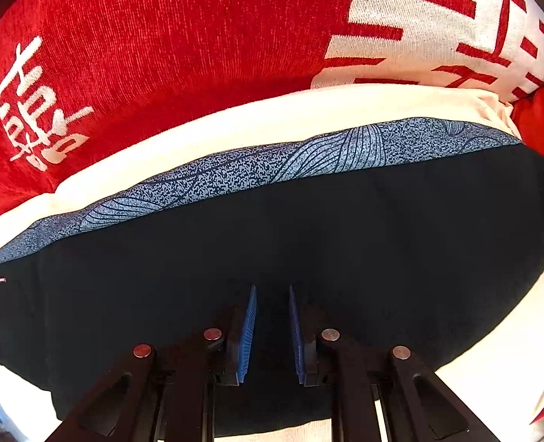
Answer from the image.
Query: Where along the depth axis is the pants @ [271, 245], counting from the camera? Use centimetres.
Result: The depth is 14.0cm.
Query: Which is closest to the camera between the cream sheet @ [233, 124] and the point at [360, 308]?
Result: the point at [360, 308]
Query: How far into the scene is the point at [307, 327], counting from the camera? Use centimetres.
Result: Looks like 8.7cm.
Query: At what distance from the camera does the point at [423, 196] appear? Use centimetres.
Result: I'd say 14.3cm.
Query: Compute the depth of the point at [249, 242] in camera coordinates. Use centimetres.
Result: That's 14.2cm.
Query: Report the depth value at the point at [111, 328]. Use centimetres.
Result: 12.7cm, roughly.
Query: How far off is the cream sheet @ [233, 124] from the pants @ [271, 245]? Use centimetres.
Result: Close to 8.3cm.
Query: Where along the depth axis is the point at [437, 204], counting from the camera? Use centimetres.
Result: Looks like 14.0cm.
